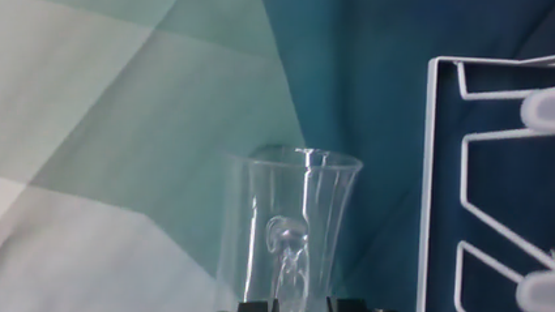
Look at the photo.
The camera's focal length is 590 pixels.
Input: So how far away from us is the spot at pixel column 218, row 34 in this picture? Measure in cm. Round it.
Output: Approximately 39 centimeters.
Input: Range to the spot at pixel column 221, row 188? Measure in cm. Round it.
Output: Approximately 40 centimeters.
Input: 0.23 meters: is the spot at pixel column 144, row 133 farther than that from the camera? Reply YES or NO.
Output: YES.
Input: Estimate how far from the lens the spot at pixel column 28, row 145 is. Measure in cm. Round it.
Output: Approximately 39 centimeters.
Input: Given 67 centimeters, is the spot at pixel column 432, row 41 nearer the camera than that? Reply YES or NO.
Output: YES.
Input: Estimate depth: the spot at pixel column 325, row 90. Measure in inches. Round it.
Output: Approximately 16 inches.
